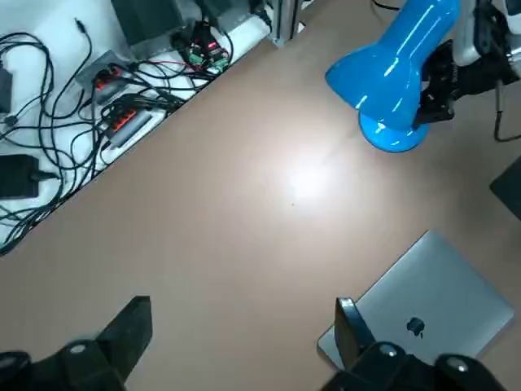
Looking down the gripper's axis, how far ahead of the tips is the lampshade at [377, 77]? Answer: 0.180 m
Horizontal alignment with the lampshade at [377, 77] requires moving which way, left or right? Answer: Right
